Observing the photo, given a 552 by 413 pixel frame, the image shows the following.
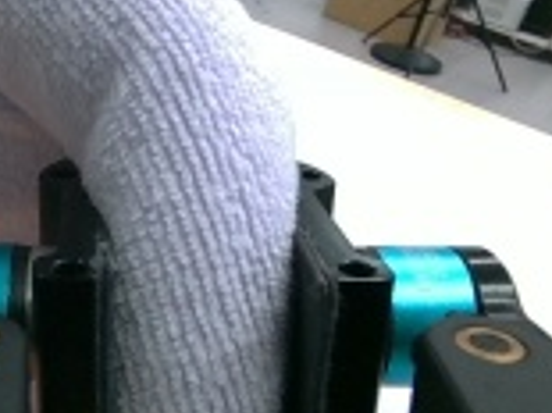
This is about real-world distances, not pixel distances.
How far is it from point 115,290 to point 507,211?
54.6 cm

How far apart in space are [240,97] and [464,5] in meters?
3.691

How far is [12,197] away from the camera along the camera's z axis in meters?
0.098

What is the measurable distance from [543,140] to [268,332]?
2.390ft

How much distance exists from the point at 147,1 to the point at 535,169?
0.644 meters

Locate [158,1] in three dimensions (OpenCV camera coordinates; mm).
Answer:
(-13, -22, 82)

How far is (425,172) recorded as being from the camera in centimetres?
62.1

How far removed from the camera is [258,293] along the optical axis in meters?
0.082

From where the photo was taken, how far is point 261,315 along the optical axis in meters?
0.083

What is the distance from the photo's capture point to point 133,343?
0.261 feet

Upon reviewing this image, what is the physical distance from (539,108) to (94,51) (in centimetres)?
310.1

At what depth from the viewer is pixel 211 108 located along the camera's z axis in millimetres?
82

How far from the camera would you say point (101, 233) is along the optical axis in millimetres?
79

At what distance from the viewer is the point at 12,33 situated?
0.080 meters

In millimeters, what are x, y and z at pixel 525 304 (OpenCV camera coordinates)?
(139, 56, 492)

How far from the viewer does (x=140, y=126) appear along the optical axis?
0.260 feet

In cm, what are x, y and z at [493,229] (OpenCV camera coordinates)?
(14.1, 1.5, 56.8)

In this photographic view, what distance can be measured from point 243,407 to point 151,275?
0.055ft
